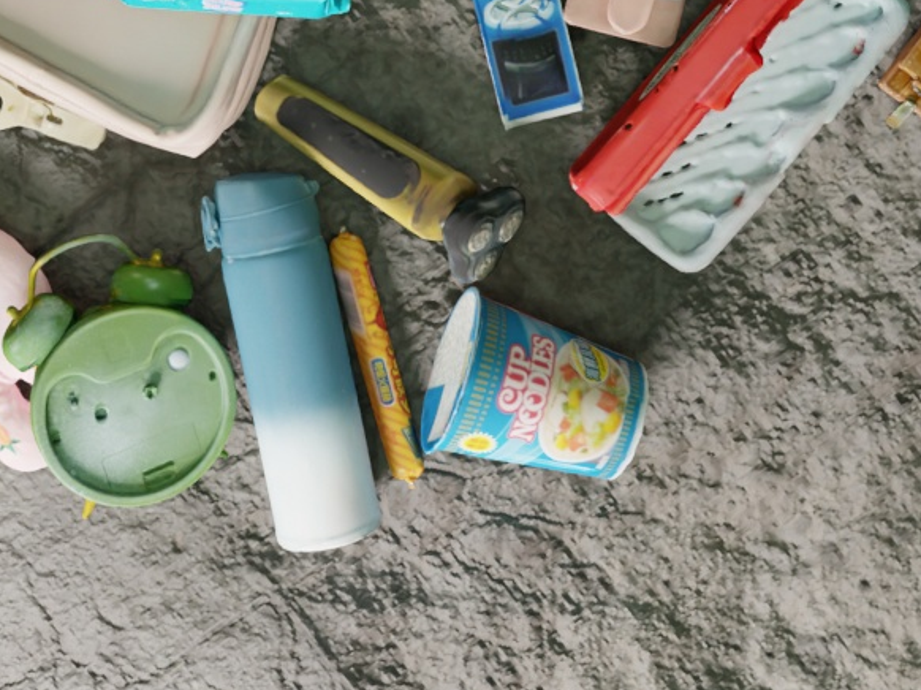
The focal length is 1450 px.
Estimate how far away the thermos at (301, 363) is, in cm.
84.7
